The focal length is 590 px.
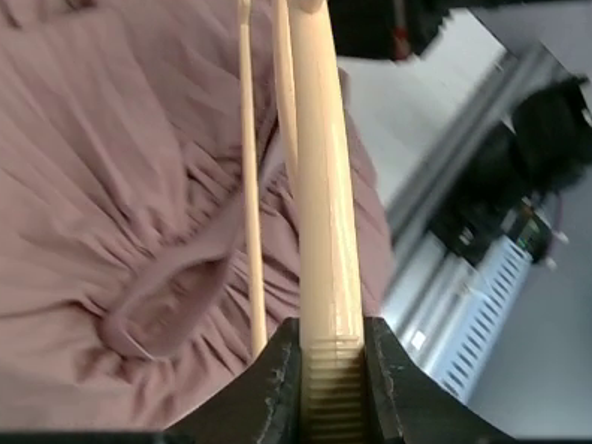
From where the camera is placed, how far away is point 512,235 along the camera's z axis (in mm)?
609

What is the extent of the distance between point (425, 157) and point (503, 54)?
25.4cm

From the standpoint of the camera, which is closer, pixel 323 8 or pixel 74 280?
pixel 323 8

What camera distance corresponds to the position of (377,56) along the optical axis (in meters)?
0.370

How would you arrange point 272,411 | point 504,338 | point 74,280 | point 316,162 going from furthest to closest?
point 504,338, point 74,280, point 316,162, point 272,411

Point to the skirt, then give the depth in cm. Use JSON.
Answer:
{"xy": [39, 163], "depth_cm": 35.5}

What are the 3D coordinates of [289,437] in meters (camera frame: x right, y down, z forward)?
(-0.001, 0.031, 0.082)

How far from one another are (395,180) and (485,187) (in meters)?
0.095

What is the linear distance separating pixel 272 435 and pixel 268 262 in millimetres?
348

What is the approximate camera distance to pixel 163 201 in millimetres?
388

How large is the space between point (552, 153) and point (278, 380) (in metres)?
0.467

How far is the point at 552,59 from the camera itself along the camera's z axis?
2.632 feet

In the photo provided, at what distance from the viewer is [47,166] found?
35.8 cm

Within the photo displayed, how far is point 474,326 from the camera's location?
1.754 feet

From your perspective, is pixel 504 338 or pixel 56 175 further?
pixel 504 338

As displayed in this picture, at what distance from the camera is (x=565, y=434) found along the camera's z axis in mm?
529

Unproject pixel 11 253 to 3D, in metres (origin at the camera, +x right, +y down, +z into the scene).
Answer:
(-0.155, 0.017, 0.329)

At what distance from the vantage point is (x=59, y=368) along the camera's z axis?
31.8 centimetres
